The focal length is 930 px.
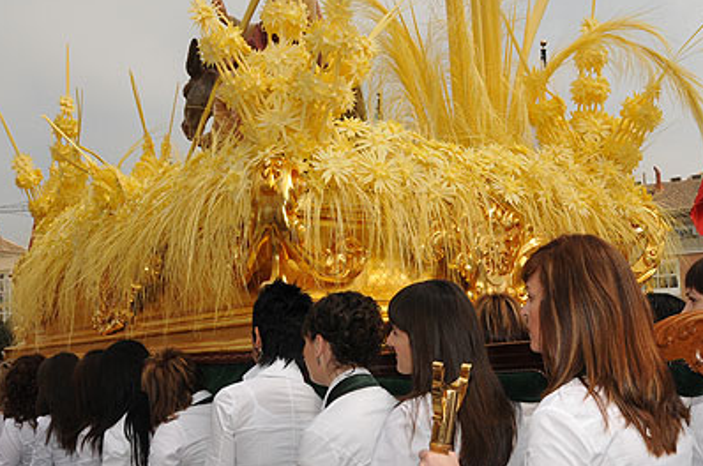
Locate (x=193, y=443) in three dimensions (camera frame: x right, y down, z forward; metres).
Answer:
(-0.60, 0.80, 3.55)

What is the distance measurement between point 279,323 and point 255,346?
0.46 feet

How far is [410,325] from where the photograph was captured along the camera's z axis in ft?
7.34

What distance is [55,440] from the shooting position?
14.0 feet

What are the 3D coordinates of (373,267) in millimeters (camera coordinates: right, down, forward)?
(90, 139, 3787)

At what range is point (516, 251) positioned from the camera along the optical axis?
13.1ft

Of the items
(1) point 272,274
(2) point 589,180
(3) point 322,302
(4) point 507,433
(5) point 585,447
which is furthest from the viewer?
(2) point 589,180

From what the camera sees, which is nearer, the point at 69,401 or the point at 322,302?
the point at 322,302

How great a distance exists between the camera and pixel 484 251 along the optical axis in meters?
3.91

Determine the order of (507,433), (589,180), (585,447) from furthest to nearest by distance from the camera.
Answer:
(589,180), (507,433), (585,447)

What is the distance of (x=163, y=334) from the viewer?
4.45 m

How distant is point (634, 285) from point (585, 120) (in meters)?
3.14

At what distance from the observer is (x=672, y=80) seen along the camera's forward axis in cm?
483

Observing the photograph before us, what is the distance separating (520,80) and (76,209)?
2.54 m

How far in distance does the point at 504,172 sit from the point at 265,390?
1.60m

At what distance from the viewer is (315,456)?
8.20 feet

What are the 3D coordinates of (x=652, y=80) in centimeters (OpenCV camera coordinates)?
(155, -79, 476)

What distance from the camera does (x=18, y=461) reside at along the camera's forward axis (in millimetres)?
4726

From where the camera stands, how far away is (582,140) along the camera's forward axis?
15.5ft

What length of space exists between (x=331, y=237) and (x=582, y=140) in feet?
5.62

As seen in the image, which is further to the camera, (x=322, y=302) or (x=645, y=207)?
(x=645, y=207)

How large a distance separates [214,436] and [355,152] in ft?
4.31

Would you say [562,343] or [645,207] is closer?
[562,343]
